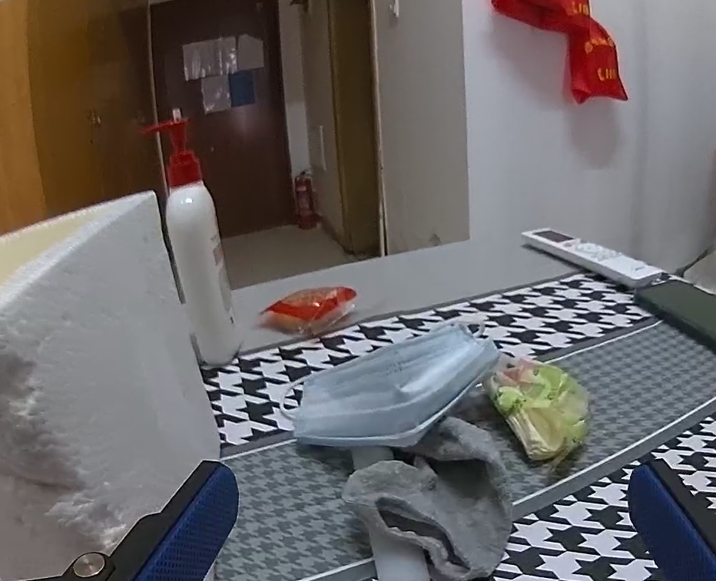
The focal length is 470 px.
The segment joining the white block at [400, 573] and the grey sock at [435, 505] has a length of 4 cm.
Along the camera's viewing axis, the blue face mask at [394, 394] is 22 cm out.
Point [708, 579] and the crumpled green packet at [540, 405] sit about 19 cm from each other.
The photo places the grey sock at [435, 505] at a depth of 20 cm.
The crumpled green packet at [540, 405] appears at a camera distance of 24 cm.
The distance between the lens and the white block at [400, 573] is 18 cm.
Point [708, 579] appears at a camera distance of 5 cm.
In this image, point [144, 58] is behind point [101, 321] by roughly 287 cm.
